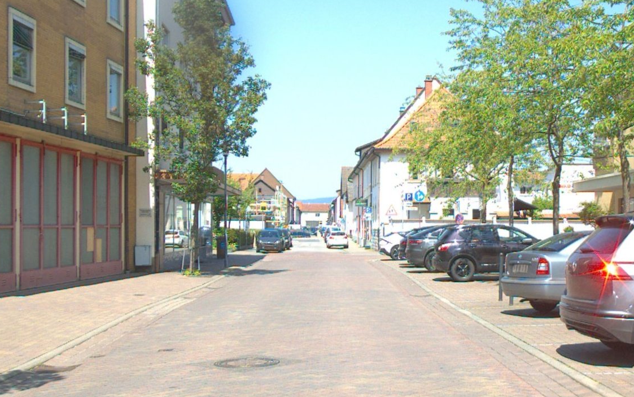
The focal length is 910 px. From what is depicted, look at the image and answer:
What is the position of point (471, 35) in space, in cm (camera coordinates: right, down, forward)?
(488, -489, 2872)

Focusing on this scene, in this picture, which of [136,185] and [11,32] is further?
[136,185]

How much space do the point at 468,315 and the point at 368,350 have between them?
541 centimetres

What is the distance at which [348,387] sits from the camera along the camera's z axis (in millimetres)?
8948

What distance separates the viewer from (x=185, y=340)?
1324 centimetres

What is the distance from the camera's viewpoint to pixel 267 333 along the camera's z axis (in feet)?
45.0

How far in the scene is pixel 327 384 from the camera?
918 centimetres

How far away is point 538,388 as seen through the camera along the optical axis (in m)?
8.53

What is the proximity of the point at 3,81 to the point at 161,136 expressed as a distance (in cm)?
1086

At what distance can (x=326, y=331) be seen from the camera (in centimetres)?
1389

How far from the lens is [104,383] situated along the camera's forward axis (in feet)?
32.3

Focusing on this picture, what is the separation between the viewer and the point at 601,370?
375 inches

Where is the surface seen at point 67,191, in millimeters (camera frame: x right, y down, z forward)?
(-6690, -157, 24878)

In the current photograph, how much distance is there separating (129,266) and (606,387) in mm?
23066

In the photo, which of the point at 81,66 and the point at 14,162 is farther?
the point at 81,66

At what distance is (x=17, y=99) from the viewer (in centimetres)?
2202

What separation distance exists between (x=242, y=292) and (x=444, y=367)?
47.6ft

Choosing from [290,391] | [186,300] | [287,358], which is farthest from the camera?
[186,300]

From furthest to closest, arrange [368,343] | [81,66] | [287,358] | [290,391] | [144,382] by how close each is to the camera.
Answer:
1. [81,66]
2. [368,343]
3. [287,358]
4. [144,382]
5. [290,391]

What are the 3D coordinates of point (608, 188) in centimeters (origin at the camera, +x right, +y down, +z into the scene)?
(1204, -40, 3717)

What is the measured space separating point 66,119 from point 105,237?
14.0 ft

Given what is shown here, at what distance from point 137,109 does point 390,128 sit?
43.6m

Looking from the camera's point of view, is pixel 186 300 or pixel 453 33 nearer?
pixel 186 300
